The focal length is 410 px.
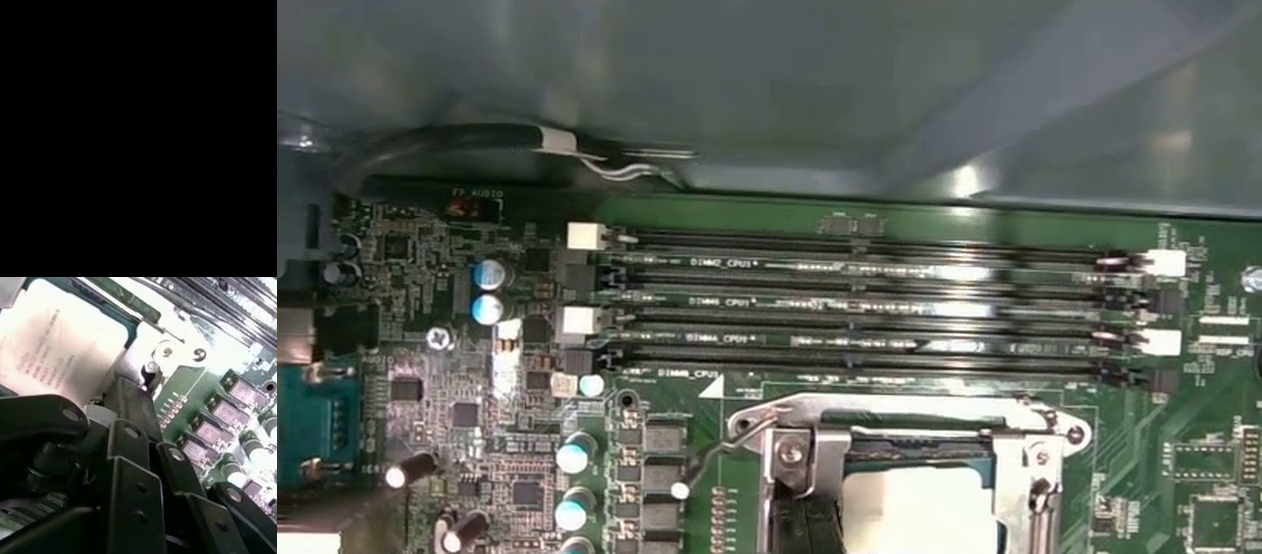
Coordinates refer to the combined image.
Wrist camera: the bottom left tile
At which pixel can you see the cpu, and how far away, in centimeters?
(63, 340), 14.6 centimeters

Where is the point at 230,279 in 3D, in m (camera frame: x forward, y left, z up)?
(0.146, -0.031, 0.047)

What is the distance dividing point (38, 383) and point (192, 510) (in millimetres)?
83

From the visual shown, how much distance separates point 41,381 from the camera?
152 mm

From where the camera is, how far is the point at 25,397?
106 mm

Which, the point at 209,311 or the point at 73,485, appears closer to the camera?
the point at 73,485

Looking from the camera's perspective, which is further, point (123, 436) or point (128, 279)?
point (128, 279)

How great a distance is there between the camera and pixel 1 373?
150 millimetres

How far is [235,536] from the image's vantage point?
9.2 centimetres

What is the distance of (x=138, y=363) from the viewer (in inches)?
6.02

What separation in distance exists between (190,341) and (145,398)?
2.7 cm

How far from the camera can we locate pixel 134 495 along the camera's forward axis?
87 millimetres

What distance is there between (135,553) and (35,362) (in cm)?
9.7

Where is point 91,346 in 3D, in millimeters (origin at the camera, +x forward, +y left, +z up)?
(148, 17, 25)

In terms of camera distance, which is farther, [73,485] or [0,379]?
[0,379]

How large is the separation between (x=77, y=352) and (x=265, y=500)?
10.9 centimetres

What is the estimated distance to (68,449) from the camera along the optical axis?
0.104 m

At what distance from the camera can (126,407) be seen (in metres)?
0.139
